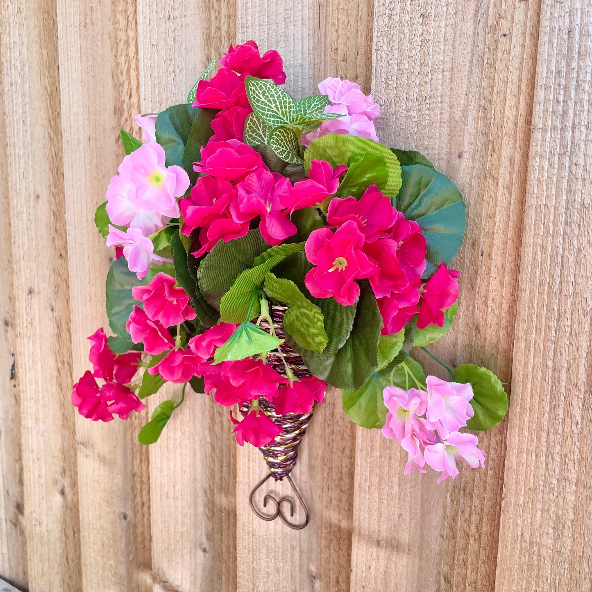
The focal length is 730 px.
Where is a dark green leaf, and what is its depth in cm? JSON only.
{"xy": [433, 212], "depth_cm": 61.2}
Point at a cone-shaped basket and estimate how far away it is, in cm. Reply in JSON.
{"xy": [290, 427], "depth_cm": 71.1}
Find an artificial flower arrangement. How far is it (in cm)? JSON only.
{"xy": [284, 272], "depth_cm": 57.5}
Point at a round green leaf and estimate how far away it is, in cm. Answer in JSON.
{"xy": [484, 396], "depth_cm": 62.8}
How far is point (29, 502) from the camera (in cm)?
105.9
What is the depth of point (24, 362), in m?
1.015
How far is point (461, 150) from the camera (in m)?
0.636
